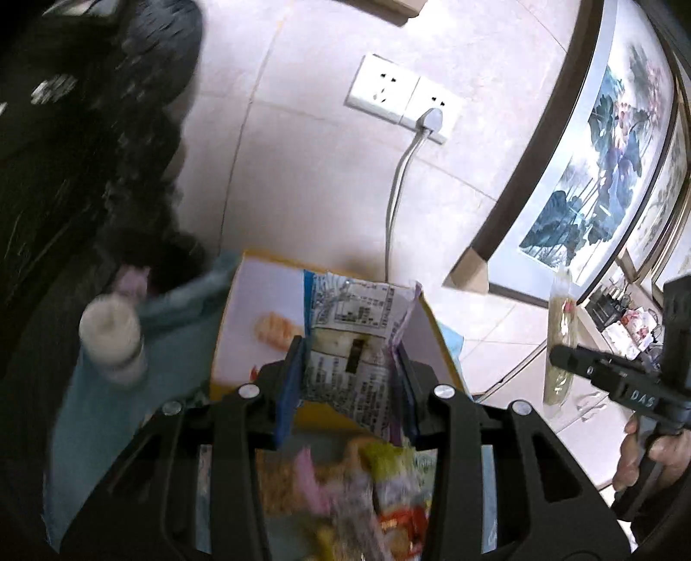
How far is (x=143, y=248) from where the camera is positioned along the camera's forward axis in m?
0.327

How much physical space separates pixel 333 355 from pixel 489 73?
18.62 inches

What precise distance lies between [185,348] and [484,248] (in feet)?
1.829

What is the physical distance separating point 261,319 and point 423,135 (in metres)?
0.381

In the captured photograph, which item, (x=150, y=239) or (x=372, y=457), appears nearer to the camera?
(x=372, y=457)

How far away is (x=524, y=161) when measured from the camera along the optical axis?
389 mm

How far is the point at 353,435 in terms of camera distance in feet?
1.037

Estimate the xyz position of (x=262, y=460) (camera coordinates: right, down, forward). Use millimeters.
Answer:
(-98, 221, 249)

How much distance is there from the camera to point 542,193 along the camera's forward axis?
1.330 feet

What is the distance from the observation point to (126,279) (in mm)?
339

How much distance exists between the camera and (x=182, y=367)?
1.003ft

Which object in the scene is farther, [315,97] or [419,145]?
[419,145]

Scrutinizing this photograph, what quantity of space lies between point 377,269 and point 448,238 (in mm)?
157

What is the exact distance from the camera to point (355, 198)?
0.422m

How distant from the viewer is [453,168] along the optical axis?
0.401 meters

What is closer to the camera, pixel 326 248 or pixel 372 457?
pixel 372 457

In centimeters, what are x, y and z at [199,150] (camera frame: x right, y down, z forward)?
(-22.2, -19.1, 32.9)

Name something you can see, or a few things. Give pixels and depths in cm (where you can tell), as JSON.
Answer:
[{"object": "white bottle", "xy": [113, 341]}, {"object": "yellow-rimmed box", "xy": [251, 319], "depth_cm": 39.0}, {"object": "silver-and-purple snack packet", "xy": [352, 328], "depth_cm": 10.8}, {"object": "double socket", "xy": [400, 97], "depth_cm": 31.5}, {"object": "framed painting", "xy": [605, 164]}]
